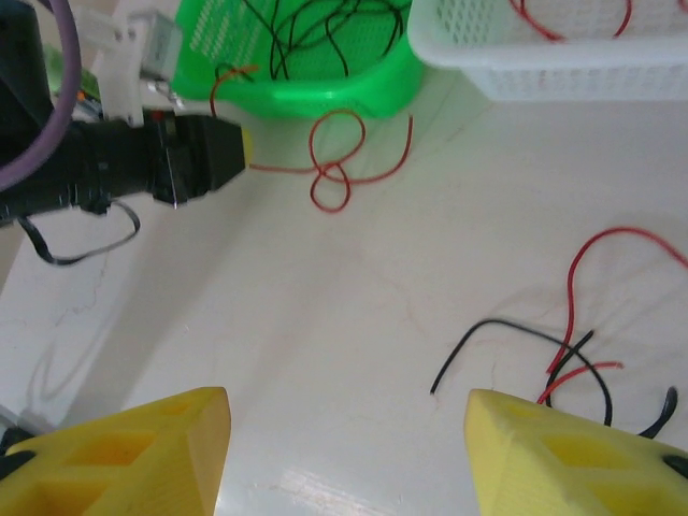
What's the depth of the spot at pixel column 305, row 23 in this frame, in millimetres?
465 mm

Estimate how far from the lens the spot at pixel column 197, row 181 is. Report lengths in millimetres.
306 mm

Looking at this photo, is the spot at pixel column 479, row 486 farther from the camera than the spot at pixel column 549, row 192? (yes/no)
no

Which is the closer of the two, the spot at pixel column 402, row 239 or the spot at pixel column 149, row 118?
the spot at pixel column 149, row 118

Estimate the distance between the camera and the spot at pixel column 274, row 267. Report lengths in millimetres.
407 mm

